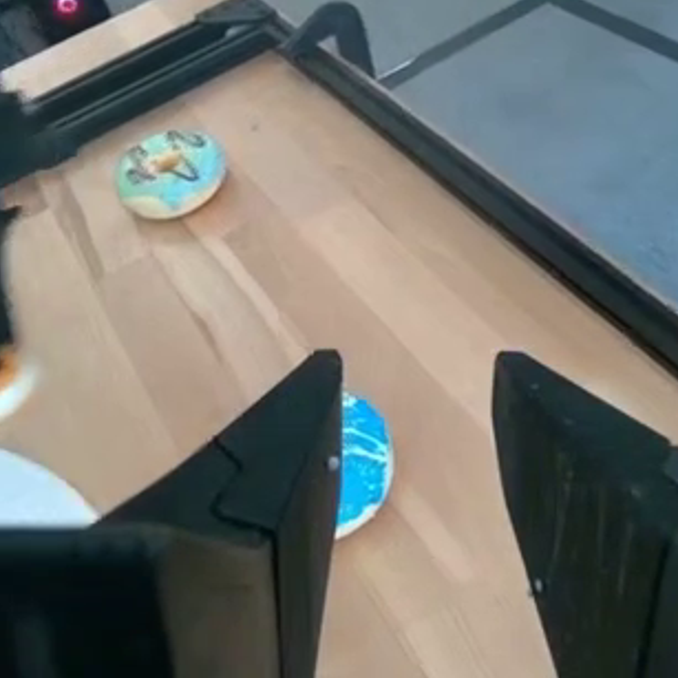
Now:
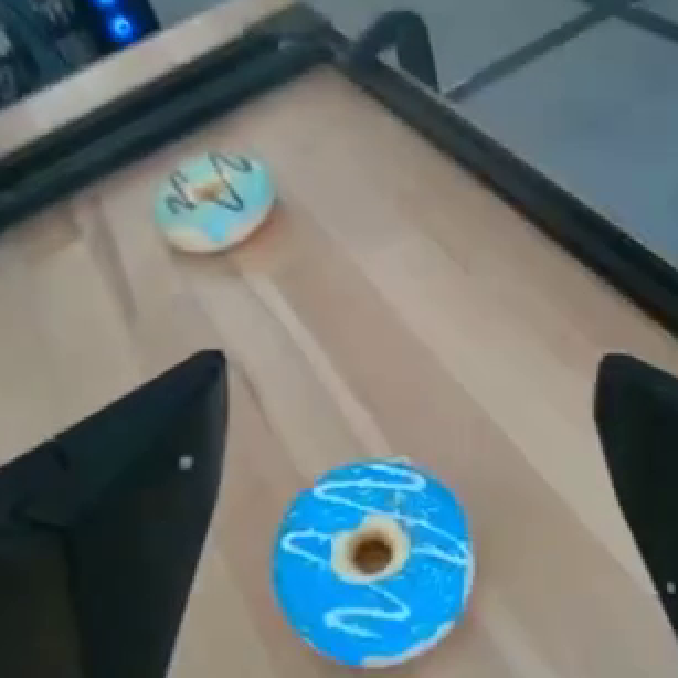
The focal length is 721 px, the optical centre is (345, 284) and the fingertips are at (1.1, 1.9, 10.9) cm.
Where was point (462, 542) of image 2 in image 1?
[383, 444]
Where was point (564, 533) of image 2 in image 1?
[467, 438]
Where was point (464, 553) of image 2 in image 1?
[385, 452]
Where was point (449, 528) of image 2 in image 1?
[372, 434]
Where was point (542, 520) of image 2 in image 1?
[450, 429]
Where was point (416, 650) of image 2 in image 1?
[349, 525]
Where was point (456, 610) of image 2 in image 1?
[378, 496]
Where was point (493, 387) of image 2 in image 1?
[416, 330]
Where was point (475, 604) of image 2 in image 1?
[394, 492]
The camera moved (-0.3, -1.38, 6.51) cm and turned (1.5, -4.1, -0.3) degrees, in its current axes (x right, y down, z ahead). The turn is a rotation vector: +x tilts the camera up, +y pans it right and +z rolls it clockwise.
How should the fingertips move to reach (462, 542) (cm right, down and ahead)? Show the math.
Same point in image 1: (383, 444)
Lens distortion: small
Corrected for the turn = (383, 444) rotated by (-1.5, 4.1, 0.3) degrees = (435, 465)
Disparity in y = 465 − 542 = -77 px
Pixels from centre = 465 − 284 = 181 px
Depth = (focal length × move down − pixels from centre × move ahead) ÷ disparity = (721 × (-1.38) − 181 × 6.51) ÷ (-77) = (-994.98 − 1178.31) ÷ (-77) = -2173.29 ÷ (-77) = 28.2 cm
Right of the camera = (x − centre x) × depth ÷ focal length = (462 − 345) × 28.2 ÷ 721 = 4.6 cm
Down from the camera = (y − centre y) × depth ÷ focal length = (542 − 284) × 28.2 ÷ 721 = 10.1 cm
From the fingertips = (right, down, depth) − fingertips = (4.6, 10.1, 28.2) − (1.1, 1.9, 10.9) = (3.5, 8.2, 17.3) cm
If I closed now, would that point be between the fingertips? no
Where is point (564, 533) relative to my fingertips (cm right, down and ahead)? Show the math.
Same point in image 1: (467, 438)
Lens distortion: small
Corrected for the turn = (467, 438) rotated by (-1.5, 4.1, 0.3) degrees = (521, 461)
Disparity in y = 461 − 533 = -72 px
Pixels from centre = 461 − 284 = 177 px
Depth = (focal length × move down − pixels from centre × move ahead) ÷ disparity = (721 × (-1.38) − 177 × 6.51) ÷ (-72) = (-994.98 − 1152.27) ÷ (-72) = -2147.25 ÷ (-72) = 29.8 cm
Right of the camera = (x − centre x) × depth ÷ focal length = (564 − 345) × 29.8 ÷ 721 = 9.1 cm
Down from the camera = (y − centre y) × depth ÷ focal length = (533 − 284) × 29.8 ÷ 721 = 10.3 cm
From the fingertips = (right, down, depth) − fingertips = (9.1, 10.3, 29.8) − (1.1, 1.9, 10.9) = (8.0, 8.4, 18.9) cm
If I closed now, would that point be between the fingertips? no
